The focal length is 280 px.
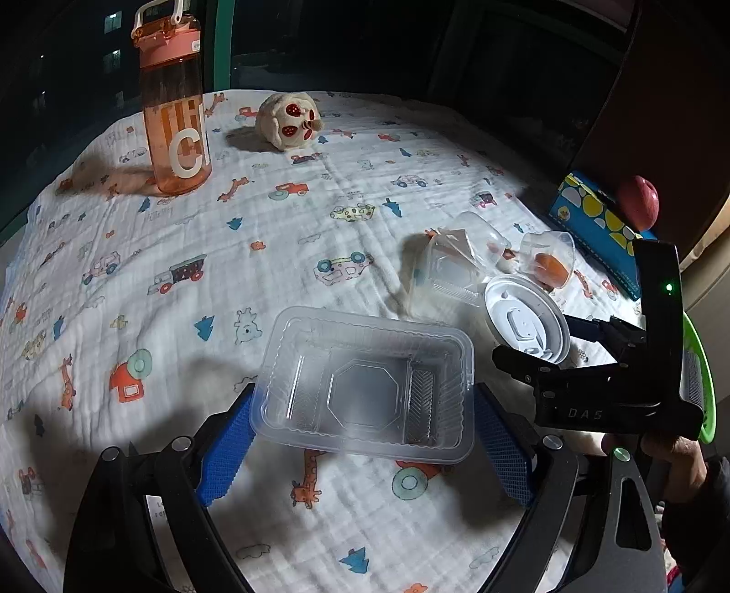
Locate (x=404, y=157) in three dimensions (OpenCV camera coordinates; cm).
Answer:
(6.1, -23.2, 37.8)

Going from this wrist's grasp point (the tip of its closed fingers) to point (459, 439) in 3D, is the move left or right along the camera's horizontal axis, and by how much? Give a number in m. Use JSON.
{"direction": "right", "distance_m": 0.038}

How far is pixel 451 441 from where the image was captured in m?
0.100

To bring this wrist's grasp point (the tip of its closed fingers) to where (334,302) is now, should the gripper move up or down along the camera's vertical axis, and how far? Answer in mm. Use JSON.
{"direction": "up", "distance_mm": 40}

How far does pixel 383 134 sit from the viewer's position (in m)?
0.422

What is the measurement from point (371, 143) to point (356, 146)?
0.035 meters

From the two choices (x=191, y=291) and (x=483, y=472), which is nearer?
(x=483, y=472)

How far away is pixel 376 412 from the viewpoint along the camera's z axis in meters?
0.116

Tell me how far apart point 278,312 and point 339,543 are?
157 mm

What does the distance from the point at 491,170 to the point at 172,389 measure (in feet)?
1.772

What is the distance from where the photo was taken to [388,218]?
27.6 centimetres

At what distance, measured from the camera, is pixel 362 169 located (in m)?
0.331

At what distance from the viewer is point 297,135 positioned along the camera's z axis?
1.019 ft

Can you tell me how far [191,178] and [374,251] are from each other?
22.5 centimetres

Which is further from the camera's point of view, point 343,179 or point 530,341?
point 343,179

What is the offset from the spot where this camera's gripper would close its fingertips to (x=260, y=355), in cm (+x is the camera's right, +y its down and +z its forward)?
(-6.7, -0.5, 4.3)

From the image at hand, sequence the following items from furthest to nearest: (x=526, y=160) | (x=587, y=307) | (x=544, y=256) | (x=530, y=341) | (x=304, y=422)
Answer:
(x=526, y=160), (x=587, y=307), (x=544, y=256), (x=530, y=341), (x=304, y=422)

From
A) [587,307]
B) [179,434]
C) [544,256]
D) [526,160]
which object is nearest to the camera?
[179,434]

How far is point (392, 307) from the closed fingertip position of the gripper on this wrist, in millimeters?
93

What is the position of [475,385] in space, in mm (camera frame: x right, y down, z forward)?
(46, 31, 107)

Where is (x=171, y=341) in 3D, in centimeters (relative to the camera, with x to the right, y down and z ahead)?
(-13.6, 2.2, 16.4)

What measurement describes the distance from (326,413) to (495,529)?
0.141 metres

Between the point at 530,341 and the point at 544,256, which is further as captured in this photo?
the point at 544,256

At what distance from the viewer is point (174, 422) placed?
0.135 metres

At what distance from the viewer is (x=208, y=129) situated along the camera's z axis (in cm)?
35.7

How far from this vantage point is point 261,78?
379mm

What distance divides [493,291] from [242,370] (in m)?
0.217
